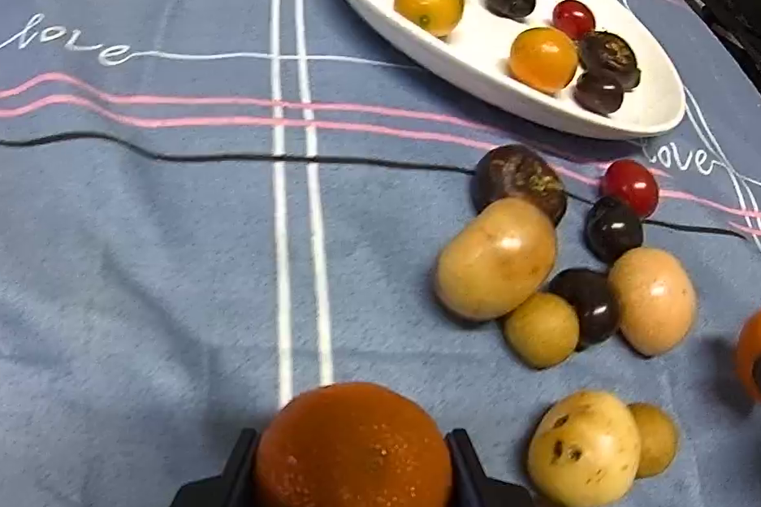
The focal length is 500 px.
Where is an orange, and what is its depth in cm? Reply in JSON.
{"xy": [353, 465], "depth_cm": 9.4}
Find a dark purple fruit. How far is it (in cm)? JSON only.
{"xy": [512, 169], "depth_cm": 19.0}
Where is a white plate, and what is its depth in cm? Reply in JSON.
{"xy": [448, 55], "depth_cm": 19.8}
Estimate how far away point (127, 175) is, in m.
0.17
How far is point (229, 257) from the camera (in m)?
0.17
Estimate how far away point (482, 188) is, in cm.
19.6
